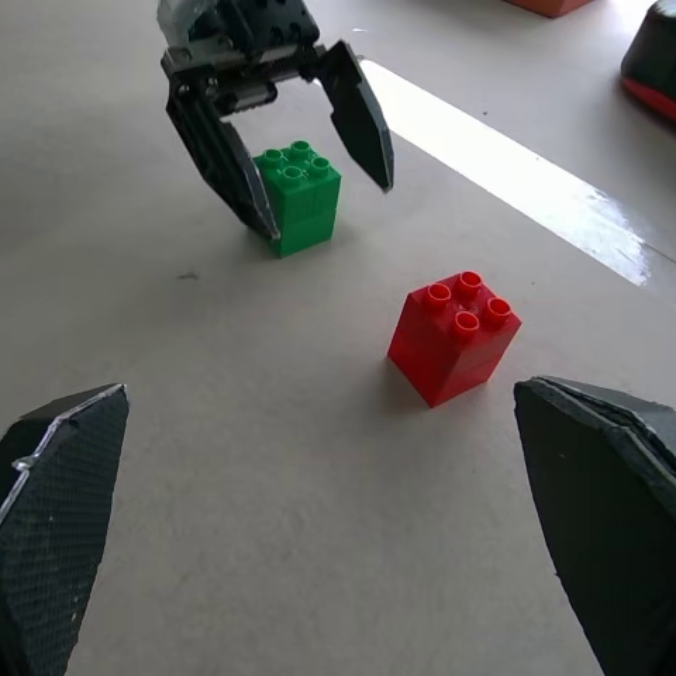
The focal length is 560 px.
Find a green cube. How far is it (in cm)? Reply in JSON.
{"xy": [302, 179], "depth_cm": 24.2}
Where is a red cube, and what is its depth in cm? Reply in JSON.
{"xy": [455, 331], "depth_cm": 18.6}
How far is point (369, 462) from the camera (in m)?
0.196
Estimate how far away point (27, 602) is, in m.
0.063
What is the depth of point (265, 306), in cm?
24.1
